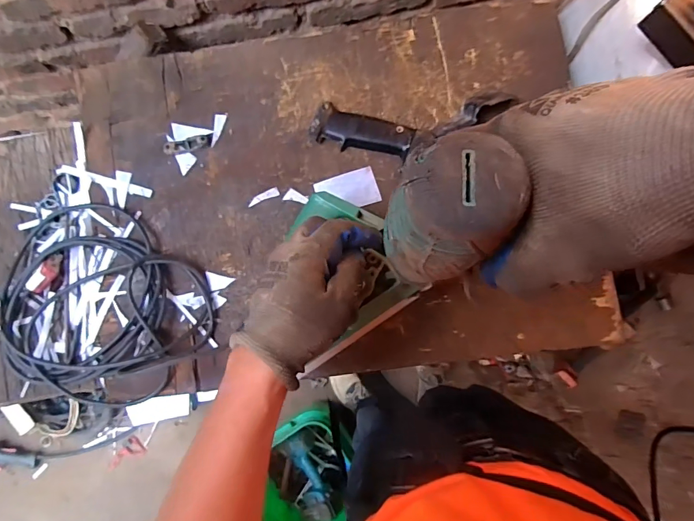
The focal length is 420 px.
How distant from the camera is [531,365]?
4.424 ft

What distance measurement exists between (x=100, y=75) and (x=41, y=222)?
0.23 meters

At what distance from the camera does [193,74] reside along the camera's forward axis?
600 millimetres

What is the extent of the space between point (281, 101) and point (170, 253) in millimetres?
262

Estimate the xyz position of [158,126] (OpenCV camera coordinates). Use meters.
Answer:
(-0.268, -0.189, 0.591)

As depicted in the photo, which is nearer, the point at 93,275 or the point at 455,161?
the point at 455,161

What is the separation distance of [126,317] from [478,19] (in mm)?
642

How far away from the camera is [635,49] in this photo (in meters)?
0.53

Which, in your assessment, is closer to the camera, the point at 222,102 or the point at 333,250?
the point at 333,250

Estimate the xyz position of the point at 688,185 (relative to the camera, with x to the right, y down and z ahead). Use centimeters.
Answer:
(10.9, -2.4, 14.1)

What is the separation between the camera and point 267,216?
1.889 feet

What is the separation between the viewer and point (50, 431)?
4.483 ft

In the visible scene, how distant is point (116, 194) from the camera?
1.910ft

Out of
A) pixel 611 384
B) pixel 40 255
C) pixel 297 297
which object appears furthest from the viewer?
pixel 611 384

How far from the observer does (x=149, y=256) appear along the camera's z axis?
0.56 meters

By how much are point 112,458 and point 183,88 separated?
4.400 ft

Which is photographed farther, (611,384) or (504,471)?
(611,384)

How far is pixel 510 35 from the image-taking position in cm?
60.0

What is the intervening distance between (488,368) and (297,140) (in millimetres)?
1072

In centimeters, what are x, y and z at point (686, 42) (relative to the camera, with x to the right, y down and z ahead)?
(33.9, -21.8, 44.3)

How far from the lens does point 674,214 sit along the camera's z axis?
147mm

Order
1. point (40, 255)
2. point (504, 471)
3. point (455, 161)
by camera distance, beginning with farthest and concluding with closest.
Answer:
point (40, 255) → point (504, 471) → point (455, 161)

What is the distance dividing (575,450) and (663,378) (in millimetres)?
1067
